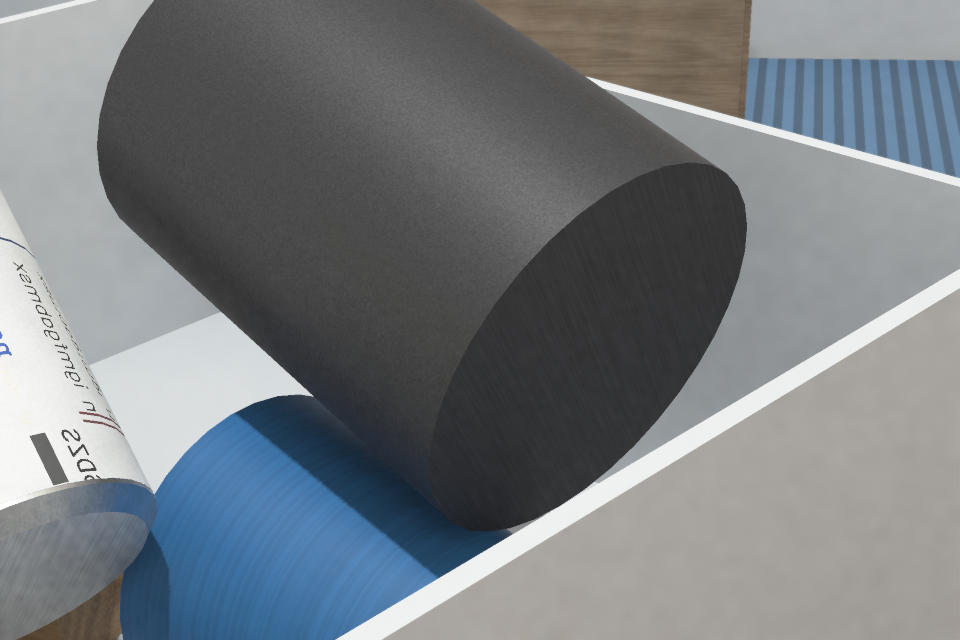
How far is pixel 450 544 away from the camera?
354 mm

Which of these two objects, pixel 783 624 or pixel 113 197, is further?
pixel 113 197

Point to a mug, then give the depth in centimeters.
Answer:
(427, 231), 32.3 centimeters

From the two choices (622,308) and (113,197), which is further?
(113,197)

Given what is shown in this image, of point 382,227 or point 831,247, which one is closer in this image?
point 382,227

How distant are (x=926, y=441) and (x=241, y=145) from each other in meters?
0.148

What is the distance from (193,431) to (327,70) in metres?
0.214

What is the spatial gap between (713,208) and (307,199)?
8.0cm

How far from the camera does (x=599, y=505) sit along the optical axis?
0.898 ft

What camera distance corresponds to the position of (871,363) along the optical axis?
32.7 centimetres

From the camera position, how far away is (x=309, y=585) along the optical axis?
1.158ft

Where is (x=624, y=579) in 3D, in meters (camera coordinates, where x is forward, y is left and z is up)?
(0.285, -0.023, -0.042)

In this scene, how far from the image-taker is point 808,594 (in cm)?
33.6

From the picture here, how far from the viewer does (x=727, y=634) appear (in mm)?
317

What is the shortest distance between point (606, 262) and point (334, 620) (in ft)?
0.290

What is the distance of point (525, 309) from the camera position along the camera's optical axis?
1.054 feet

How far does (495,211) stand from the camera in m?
0.320

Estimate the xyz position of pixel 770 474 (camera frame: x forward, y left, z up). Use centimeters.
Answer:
(31.1, -5.1, -2.7)
